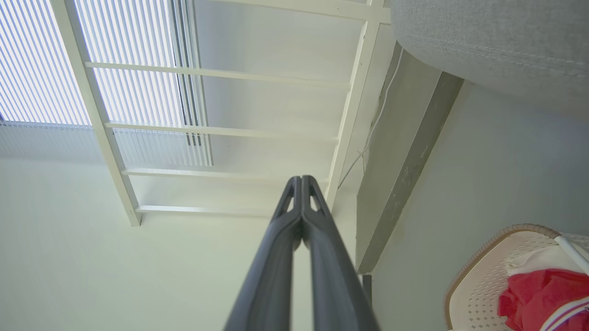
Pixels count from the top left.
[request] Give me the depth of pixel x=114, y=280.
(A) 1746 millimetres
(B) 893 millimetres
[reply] B
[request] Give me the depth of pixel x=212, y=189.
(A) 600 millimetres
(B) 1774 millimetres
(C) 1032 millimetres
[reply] C
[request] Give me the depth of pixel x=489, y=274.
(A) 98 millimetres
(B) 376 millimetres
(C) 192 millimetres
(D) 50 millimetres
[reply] B
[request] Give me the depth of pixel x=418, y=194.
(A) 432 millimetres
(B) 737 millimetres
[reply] B
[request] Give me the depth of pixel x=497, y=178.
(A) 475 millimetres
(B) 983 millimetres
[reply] A
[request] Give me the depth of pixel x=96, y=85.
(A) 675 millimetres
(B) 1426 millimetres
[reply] A
